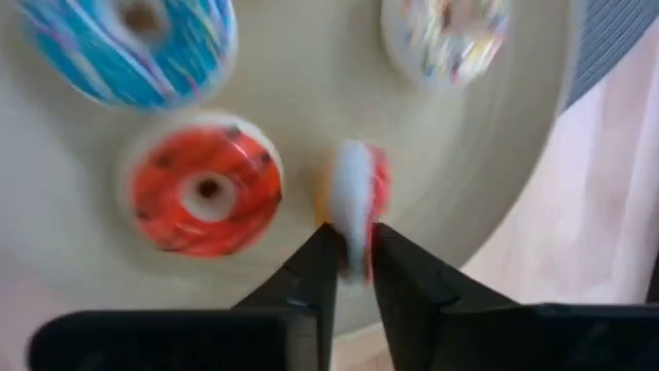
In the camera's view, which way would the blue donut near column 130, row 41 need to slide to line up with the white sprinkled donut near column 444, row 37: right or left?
right
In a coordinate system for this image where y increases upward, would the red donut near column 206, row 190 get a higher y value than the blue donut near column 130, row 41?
no
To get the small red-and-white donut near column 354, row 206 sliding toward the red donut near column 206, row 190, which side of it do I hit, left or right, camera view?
right
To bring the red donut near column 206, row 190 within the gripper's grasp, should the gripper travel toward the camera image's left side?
yes
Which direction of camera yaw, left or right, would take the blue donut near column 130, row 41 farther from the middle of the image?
right
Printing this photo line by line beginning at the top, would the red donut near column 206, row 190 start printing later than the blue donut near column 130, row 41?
yes
